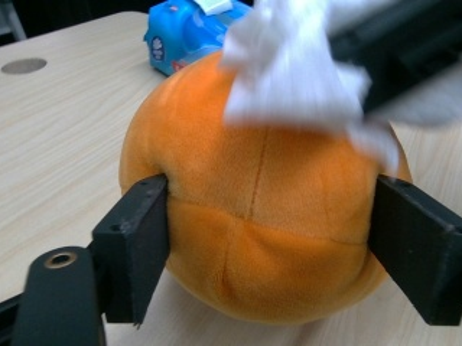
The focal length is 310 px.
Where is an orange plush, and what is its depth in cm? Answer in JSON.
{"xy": [270, 185], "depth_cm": 8.0}
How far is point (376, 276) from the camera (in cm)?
9.7
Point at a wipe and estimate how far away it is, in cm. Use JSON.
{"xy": [301, 90], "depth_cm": 7.0}
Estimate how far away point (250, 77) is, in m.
0.080
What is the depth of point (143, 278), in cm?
7.3
